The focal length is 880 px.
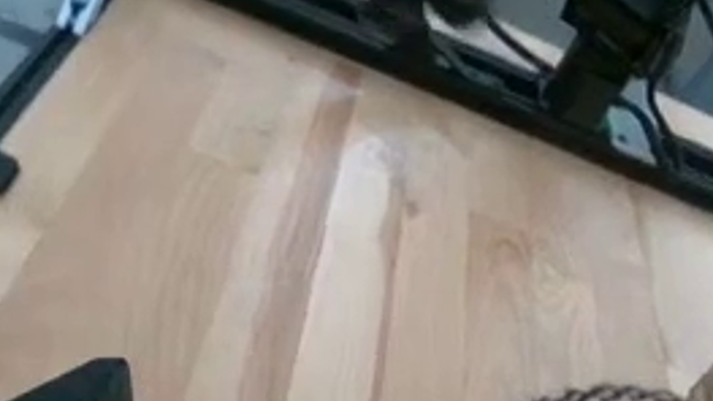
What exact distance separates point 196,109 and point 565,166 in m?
0.294

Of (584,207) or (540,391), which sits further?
(584,207)

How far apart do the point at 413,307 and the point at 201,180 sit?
14.2 cm

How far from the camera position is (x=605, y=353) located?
532mm

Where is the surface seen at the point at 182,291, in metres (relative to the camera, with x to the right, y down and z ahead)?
(-0.087, 0.046, 0.439)

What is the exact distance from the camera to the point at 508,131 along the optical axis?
0.688 metres

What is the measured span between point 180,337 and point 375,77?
0.316 meters

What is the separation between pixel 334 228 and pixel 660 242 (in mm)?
277

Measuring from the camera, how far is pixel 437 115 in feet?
2.192

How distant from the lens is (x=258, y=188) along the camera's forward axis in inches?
20.51

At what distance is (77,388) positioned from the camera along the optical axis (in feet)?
0.307

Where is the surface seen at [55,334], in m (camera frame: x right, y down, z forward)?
(-0.135, 0.060, 0.391)

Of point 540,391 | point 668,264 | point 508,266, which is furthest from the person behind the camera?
point 668,264

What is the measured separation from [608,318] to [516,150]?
0.539 ft

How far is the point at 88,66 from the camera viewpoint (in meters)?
0.545

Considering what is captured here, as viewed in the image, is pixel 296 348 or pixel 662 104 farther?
pixel 662 104

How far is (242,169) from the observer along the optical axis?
52.8 centimetres

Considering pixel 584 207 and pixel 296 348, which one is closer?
pixel 296 348

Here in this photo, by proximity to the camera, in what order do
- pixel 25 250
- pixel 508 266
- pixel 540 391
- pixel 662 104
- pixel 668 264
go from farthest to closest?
pixel 662 104, pixel 668 264, pixel 508 266, pixel 540 391, pixel 25 250

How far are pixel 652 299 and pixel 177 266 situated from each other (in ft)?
1.083

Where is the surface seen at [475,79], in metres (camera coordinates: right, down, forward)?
(0.092, -0.093, 0.683)

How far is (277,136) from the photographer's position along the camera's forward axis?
56.7 centimetres

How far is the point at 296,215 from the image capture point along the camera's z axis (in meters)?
0.518
